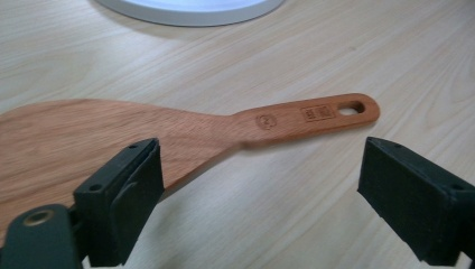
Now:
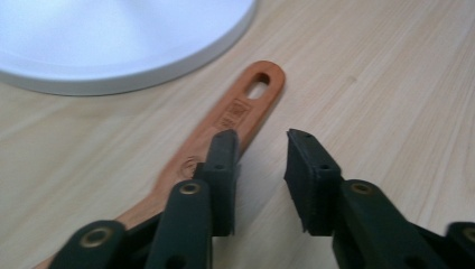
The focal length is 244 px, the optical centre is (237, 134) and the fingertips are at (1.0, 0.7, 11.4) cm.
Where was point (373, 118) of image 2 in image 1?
[363, 73]
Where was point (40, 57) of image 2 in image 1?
out of view
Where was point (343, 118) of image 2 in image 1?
[340, 69]
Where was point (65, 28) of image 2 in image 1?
out of view
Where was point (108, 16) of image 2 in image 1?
out of view
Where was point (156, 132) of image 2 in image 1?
[204, 52]
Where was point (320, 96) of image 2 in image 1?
[326, 54]
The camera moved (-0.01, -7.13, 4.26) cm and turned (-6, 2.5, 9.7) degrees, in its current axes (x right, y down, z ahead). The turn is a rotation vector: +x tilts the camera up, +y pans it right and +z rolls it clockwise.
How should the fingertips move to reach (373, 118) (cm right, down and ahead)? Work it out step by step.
Same point in image 1: (363, 73)
Lens distortion: small
With the camera's turn undone = (363, 73) rotated by (6, -2.5, -9.7) degrees = (340, 27)
Disparity in y = 27 - 118 = -91 px
Pixels from centre = 27 - 134 = -107 px
Depth = (focal length * move down - pixels from centre * move ahead) / disparity = (244 * (-7.13) - (-107) * 4.26) / (-91) = (-1739.72 - (-455.82)) / (-91) = -1283.9 / (-91) = 14.1 cm
Right of the camera = (x - centre x) * depth / focal length = (373 - 237) * 14.1 / 244 = 7.9 cm
Down from the camera = (y - centre y) * depth / focal length = (118 - 134) * 14.1 / 244 = -0.9 cm
From the fingertips = (right, down, depth) - fingertips = (7.9, -0.9, 14.1) - (1.0, 0.7, 11.4) = (6.9, -1.6, 2.7) cm
If I closed now, would that point be between the fingertips? no
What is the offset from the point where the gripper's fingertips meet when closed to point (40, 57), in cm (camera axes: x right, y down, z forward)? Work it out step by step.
Same point in image 1: out of view, so can't triangulate
Depth ~ 12.8 cm
Right of the camera = (x - centre x) * depth / focal length = (40 - 237) * 12.8 / 244 = -10.3 cm
Down from the camera = (y - centre y) * depth / focal length = (57 - 134) * 12.8 / 244 = -4.0 cm
From the fingertips = (right, down, depth) - fingertips = (-10.3, -4.0, 12.8) - (1.0, 0.7, 11.4) = (-11.3, -4.7, 1.4) cm
If I closed now, would that point be between the fingertips? no
